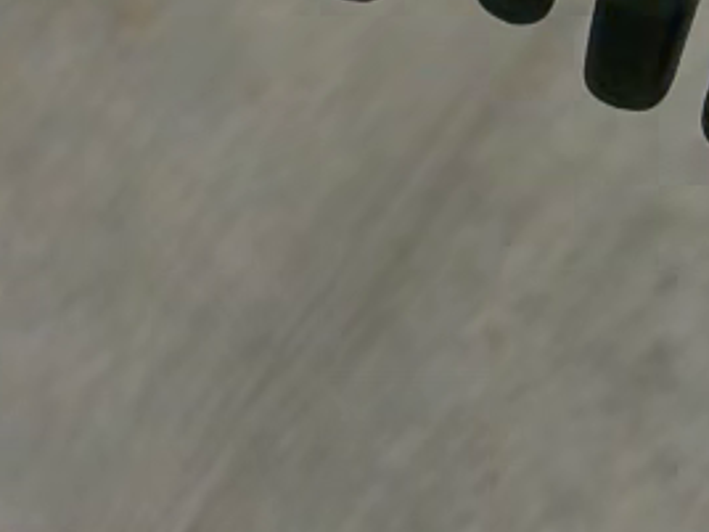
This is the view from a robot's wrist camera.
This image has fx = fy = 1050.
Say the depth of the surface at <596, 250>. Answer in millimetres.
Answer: 685
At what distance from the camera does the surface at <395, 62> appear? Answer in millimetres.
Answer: 743
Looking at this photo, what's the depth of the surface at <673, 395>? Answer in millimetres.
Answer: 656
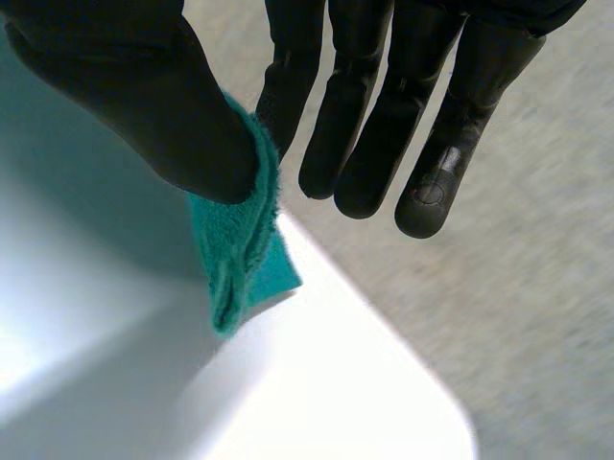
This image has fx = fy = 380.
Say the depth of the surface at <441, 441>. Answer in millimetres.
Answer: 525
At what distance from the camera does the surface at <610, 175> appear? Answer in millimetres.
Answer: 503
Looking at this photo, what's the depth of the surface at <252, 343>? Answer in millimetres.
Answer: 427
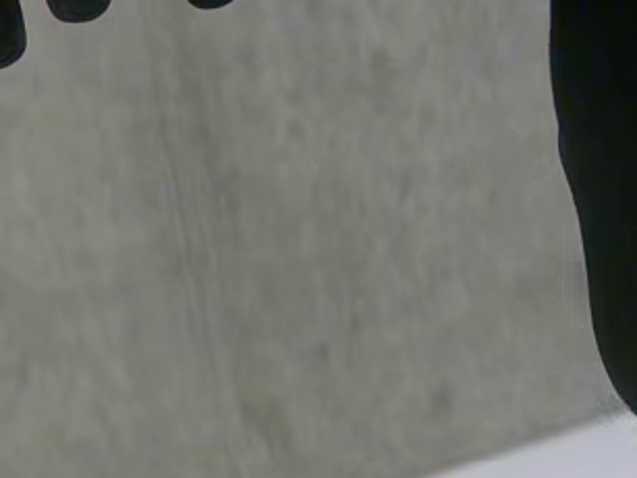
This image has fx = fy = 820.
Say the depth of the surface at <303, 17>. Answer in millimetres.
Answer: 747
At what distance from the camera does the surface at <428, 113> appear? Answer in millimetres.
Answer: 799
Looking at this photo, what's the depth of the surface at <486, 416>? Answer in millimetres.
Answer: 829
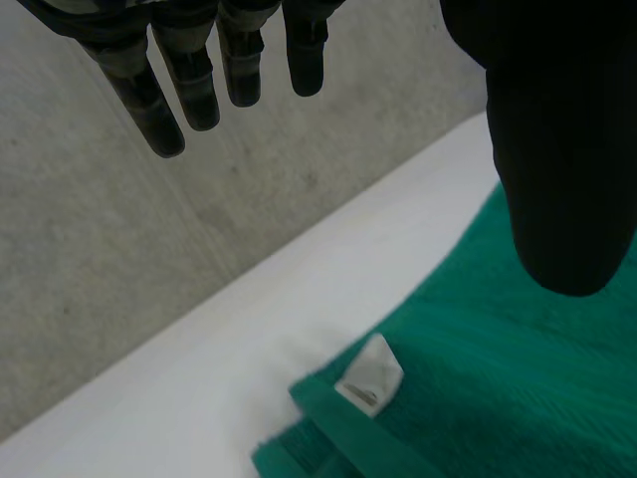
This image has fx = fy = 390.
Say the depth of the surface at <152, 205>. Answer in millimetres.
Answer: 575
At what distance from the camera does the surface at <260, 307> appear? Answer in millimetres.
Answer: 519
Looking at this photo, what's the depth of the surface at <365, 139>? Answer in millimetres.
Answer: 748
